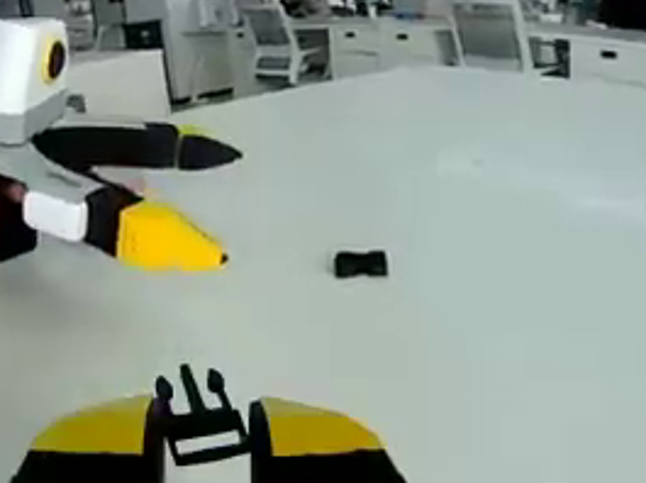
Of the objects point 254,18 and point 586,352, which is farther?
point 254,18

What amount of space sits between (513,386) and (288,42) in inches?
135.08

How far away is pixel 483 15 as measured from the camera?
2.25 meters

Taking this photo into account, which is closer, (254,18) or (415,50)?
(415,50)

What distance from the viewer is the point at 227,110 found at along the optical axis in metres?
0.74

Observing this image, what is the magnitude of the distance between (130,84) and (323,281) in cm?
203.6

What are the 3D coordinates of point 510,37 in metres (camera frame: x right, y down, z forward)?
(0.921, -0.907, 2.178)

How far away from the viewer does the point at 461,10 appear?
7.741ft

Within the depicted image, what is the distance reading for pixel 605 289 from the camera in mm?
252

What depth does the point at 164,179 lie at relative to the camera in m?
0.45

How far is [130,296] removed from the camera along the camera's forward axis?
0.880 ft

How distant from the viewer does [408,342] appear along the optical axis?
0.23m

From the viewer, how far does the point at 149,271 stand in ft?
0.96

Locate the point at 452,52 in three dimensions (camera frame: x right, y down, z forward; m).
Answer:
(0.703, -0.945, 2.495)

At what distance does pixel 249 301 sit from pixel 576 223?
8.91 inches

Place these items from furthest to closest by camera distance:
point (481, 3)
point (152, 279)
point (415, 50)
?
point (415, 50), point (481, 3), point (152, 279)

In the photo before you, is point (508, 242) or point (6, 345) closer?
point (6, 345)

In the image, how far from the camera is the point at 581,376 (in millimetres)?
195

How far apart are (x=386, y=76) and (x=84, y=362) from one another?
87.5cm

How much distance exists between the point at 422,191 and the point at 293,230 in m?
0.11

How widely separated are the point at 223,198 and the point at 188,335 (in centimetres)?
18.2

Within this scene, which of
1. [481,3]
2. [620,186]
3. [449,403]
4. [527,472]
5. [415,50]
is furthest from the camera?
[415,50]

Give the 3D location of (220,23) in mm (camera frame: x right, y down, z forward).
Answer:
(-867, -1946, 4241)
